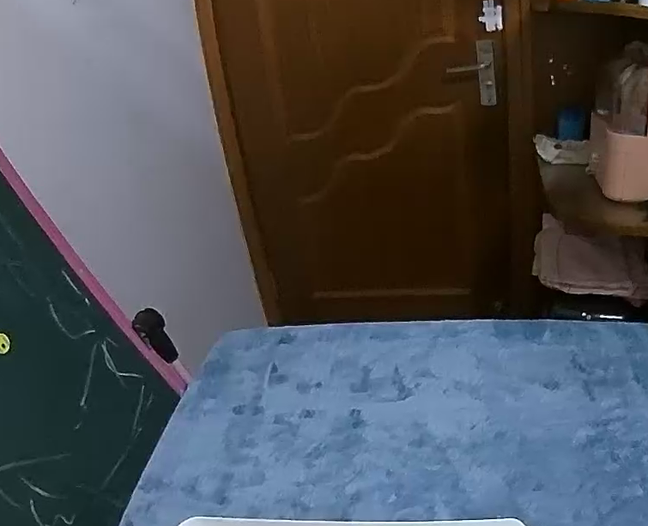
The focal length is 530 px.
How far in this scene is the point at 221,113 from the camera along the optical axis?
1574 mm

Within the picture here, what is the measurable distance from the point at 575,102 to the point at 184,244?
109.3cm

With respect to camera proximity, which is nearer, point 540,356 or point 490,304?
point 540,356

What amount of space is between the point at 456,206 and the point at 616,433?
1.117 m

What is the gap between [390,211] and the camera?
160.4cm

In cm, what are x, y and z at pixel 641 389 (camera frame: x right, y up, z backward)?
(36.5, -13.1, -52.1)

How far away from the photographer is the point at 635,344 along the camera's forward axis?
0.594 meters

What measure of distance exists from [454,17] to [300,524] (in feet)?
4.284

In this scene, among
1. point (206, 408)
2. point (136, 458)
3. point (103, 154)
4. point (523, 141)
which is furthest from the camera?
point (523, 141)

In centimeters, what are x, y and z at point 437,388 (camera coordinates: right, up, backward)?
(13.3, -14.7, -60.0)

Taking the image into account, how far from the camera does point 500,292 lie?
1.614m

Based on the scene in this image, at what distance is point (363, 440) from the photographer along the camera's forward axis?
55.0 cm

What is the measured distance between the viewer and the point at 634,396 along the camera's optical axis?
0.514 m

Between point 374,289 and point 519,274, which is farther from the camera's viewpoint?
point 374,289

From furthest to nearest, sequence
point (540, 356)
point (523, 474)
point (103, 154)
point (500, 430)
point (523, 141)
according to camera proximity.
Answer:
point (523, 141) > point (103, 154) > point (540, 356) > point (500, 430) > point (523, 474)

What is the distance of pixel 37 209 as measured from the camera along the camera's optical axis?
76.5cm

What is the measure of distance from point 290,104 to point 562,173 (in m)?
0.797

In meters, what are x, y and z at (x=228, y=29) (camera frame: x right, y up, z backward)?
(-0.310, 0.708, -1.463)

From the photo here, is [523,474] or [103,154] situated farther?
[103,154]

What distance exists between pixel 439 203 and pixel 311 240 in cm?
43.0

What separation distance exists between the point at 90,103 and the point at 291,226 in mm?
823

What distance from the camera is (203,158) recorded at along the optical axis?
151.7 cm

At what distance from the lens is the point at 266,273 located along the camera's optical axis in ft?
5.965
